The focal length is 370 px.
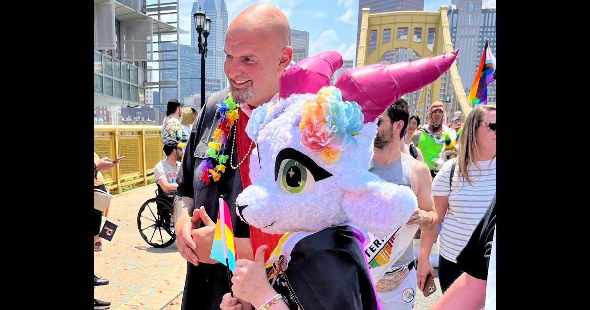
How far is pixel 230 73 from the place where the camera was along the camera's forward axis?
1.60 metres

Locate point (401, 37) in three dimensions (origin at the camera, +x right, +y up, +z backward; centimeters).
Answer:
(936, 1031, -3294)

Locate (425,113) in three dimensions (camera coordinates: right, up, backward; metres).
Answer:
(6.39, 2.03, -18.34)

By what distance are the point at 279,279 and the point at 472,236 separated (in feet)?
2.10

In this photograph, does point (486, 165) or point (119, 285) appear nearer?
point (486, 165)

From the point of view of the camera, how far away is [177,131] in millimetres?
5969

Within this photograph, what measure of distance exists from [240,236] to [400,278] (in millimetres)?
1136

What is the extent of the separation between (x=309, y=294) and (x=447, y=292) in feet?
1.65

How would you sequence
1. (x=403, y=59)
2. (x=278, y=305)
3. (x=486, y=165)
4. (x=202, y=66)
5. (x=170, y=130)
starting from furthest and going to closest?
(x=403, y=59) > (x=202, y=66) > (x=170, y=130) > (x=486, y=165) > (x=278, y=305)

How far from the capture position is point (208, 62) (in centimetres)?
1474

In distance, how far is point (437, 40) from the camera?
100 feet

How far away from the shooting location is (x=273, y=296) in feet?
3.46

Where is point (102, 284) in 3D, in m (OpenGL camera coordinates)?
(-1.92, -1.29, -3.74)

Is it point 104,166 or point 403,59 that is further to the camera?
point 403,59

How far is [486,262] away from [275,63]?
110 cm

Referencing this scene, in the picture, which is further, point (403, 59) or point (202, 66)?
point (403, 59)

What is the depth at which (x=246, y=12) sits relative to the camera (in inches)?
63.6

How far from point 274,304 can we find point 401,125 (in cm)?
175

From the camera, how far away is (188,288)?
5.74 feet

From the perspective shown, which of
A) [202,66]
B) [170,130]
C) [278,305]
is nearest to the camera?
[278,305]

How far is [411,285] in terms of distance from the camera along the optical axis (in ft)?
7.43

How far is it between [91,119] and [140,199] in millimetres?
7379

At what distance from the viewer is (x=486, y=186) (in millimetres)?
2367
